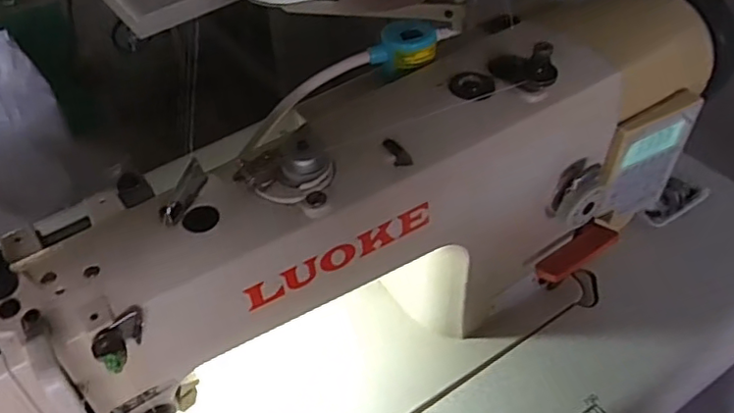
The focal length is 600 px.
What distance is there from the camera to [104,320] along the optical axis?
0.294 meters

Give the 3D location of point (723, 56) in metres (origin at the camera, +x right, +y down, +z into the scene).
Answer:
(0.281, -0.118, 0.509)

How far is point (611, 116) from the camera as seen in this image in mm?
452

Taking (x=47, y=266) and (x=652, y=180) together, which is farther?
(x=652, y=180)

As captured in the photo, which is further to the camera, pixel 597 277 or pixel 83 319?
pixel 597 277

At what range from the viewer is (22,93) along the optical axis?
146.9cm

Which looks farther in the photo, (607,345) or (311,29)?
(311,29)

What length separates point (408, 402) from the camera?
490mm

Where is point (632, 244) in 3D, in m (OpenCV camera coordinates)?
(0.253, 0.038, 0.603)

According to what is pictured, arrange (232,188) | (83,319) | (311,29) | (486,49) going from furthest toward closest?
(311,29), (486,49), (232,188), (83,319)

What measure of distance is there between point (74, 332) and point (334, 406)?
0.874 feet

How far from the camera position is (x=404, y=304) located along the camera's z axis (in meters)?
0.559

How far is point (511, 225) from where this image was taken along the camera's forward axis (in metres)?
0.487

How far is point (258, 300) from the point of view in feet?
1.120

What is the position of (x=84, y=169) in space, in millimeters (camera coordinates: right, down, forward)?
(-728, -95, 1503)

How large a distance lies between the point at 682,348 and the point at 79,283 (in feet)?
1.632

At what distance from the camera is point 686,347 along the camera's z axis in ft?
1.808

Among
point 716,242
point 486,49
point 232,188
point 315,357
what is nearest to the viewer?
point 232,188

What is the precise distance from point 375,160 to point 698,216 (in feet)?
1.431

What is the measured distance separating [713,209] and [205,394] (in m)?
0.541

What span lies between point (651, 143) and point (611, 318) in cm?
15.7

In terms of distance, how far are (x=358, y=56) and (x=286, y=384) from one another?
0.286 meters

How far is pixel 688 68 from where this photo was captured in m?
0.498
